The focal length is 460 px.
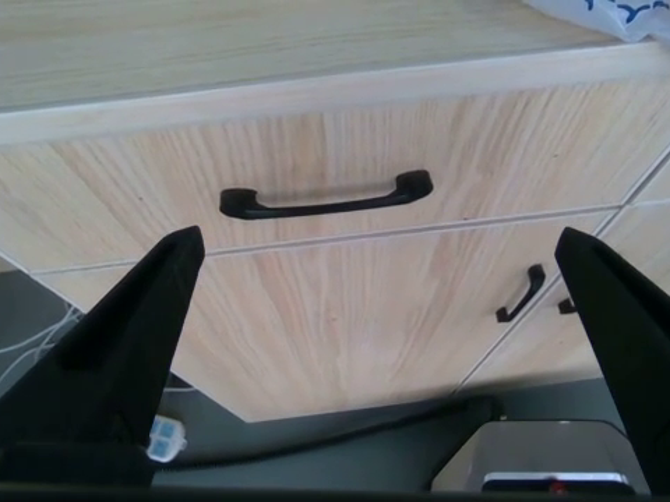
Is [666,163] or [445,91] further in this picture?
[666,163]

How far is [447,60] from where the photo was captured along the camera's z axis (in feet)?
0.688

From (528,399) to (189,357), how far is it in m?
0.725

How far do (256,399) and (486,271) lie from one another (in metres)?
0.487

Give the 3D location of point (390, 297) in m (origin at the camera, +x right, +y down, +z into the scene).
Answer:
(0.053, 0.045, 0.445)

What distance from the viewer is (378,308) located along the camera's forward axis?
1.520 feet

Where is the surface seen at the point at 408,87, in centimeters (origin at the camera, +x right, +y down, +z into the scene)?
(3.5, -7.8, 22.0)

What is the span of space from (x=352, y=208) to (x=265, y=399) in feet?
1.881

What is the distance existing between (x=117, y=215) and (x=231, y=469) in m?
0.784

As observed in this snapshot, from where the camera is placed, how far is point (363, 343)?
1.843 feet

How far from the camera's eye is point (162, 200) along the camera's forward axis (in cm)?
27.5

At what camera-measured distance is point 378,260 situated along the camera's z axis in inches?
14.65

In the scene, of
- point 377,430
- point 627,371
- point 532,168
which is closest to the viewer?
point 627,371

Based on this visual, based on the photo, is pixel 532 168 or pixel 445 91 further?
pixel 532 168

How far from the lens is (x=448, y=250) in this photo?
372 mm

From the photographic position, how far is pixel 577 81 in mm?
228

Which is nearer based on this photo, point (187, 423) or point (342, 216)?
point (342, 216)

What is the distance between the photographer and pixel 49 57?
21.7 centimetres

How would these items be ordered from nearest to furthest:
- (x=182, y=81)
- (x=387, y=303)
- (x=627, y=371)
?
1. (x=627, y=371)
2. (x=182, y=81)
3. (x=387, y=303)

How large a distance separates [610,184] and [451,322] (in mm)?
260

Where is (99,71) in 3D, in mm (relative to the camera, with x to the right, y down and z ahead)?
(-106, -81, 213)

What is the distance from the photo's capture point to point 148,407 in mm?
96

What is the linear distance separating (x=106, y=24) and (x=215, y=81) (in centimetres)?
6.6
